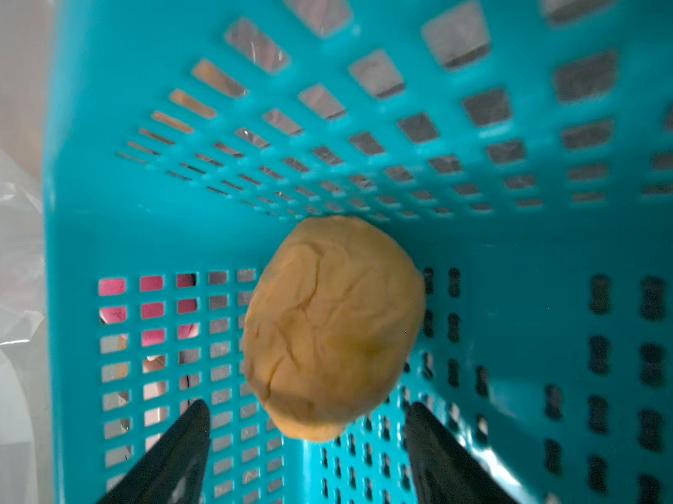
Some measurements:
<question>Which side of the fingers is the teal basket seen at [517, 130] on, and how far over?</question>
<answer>right by 3.6 centimetres</answer>
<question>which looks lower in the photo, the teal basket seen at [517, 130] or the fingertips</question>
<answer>the fingertips</answer>
